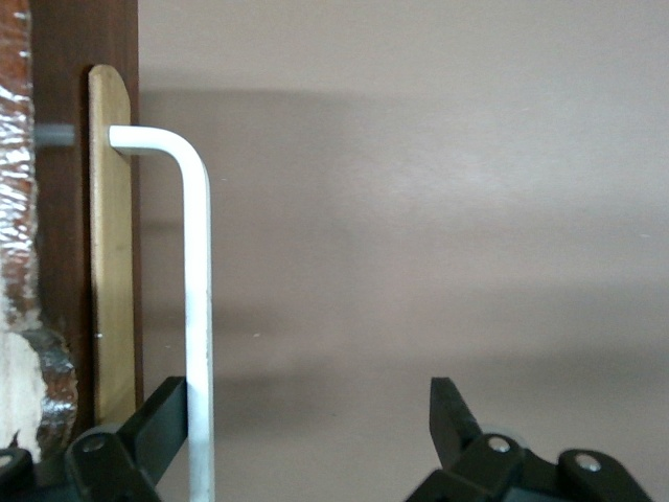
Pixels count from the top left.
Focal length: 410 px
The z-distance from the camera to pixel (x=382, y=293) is 29 cm.
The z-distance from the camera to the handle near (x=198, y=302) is 14 cm.
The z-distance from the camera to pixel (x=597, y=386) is 30 cm.
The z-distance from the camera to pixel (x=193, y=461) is 14 cm.
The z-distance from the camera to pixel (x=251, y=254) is 28 cm.
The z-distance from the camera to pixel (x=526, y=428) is 30 cm.
